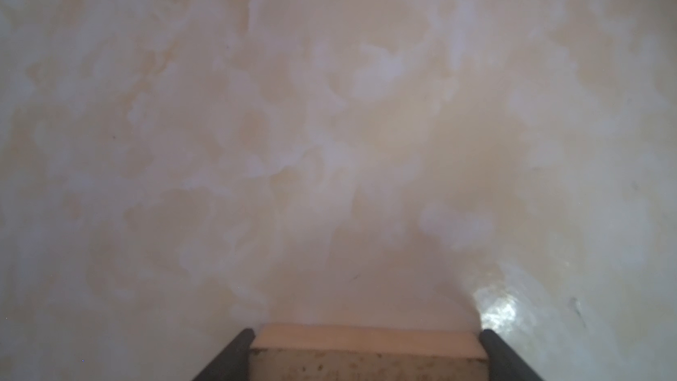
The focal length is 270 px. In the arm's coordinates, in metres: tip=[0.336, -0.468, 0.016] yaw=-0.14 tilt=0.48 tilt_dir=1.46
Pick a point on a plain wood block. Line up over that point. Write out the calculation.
Plain wood block: at (366, 376)
Going straight down, the gripper lands at: (366, 342)
Error right in the image ~ 0.001 m
Error up in the image ~ -0.004 m
Image right, in the arm's axes = (cos(yaw), sin(yaw)) = (cos(-0.14), sin(-0.14)) = (0.990, -0.140)
Image up, in the arm's axes = (-sin(yaw), cos(yaw)) = (0.140, 0.990)
Move = error right * image right + error up * image up = 0.001 * (0.990, -0.140) + (-0.004) * (0.140, 0.990) = (0.000, -0.004) m
New position = tip + move = (0.336, -0.468) + (0.000, -0.004) = (0.336, -0.472) m
Length of the move = sqrt(0.000**2 + (-0.004)**2) = 0.004 m
Lined up before moving (within 0.02 m)? 0.004 < 0.02, so yes
